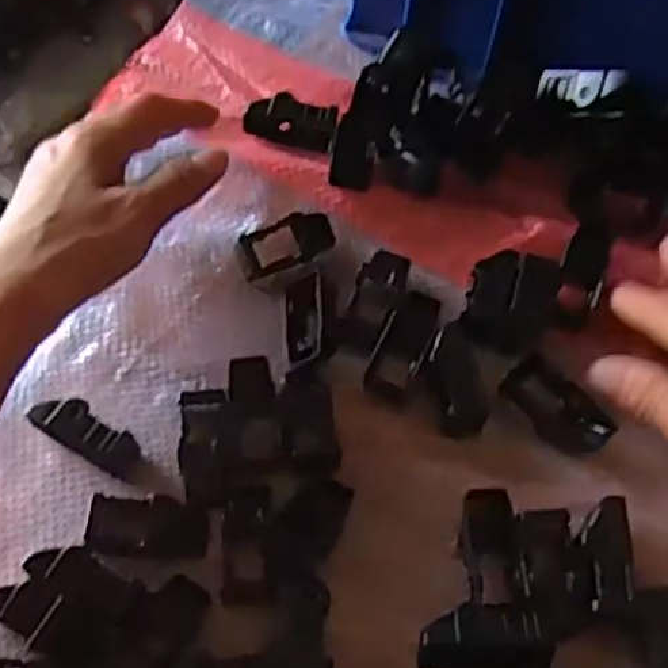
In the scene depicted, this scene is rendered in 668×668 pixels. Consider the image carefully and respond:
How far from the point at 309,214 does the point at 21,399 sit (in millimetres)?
165

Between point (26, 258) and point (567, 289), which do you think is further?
point (567, 289)

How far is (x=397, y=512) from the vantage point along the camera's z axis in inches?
14.54

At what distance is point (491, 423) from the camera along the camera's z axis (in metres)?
0.39

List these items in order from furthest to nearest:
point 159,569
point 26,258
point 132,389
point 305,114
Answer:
1. point 305,114
2. point 132,389
3. point 159,569
4. point 26,258

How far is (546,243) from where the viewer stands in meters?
0.43

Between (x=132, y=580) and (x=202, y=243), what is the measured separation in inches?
6.90

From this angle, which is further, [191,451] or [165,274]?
[165,274]

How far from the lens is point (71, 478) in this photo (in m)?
0.37

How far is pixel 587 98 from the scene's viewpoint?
440 mm

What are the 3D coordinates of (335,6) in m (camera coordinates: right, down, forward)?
(0.000, -0.197, 0.517)

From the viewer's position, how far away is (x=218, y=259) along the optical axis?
42.6cm

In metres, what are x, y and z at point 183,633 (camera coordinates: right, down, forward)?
(-0.060, 0.119, 0.331)

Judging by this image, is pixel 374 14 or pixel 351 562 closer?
pixel 351 562

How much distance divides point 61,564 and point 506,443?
19.8 cm

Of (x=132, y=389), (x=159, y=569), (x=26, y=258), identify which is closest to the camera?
(x=26, y=258)

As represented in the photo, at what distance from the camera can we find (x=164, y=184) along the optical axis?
1.095 ft

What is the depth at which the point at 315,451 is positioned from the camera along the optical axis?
0.38 metres

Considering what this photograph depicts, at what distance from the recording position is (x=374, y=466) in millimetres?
379

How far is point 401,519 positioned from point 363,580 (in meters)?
0.03

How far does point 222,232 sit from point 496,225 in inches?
5.51

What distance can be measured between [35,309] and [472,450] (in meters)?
0.20

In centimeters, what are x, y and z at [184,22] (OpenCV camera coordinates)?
(-9.1, -18.8, 51.5)
